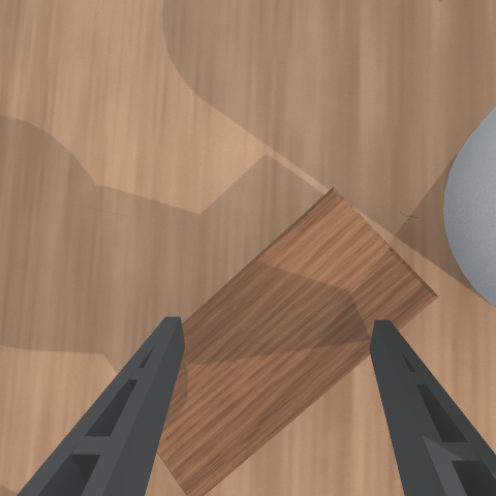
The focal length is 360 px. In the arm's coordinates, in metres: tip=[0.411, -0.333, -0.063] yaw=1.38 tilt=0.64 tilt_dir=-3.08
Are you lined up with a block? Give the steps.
Block: pixel (281, 339)
Going straight down, the gripper lands at: (284, 328)
Offset right in the image ≈ -0.001 m
Offset up in the image ≈ -0.003 m
Image right, in the arm's axes = (cos(yaw), sin(yaw)) = (cos(1.38), sin(1.38)) = (0.190, 0.982)
Image up, in the arm's axes = (-sin(yaw), cos(yaw)) = (-0.982, 0.190)
Move = offset right × image right + offset up × image up = -0.001 × (0.190, 0.982) + (-0.003) × (-0.982, 0.190) = (0.003, -0.002) m
New position = tip + move = (0.411, -0.333) + (0.003, -0.002) = (0.414, -0.335) m
Distance to move = √(0.003² + (-0.002)²) = 0.004 m
Lined up (within 0.02 m)? 0.004 < 0.02, so yes
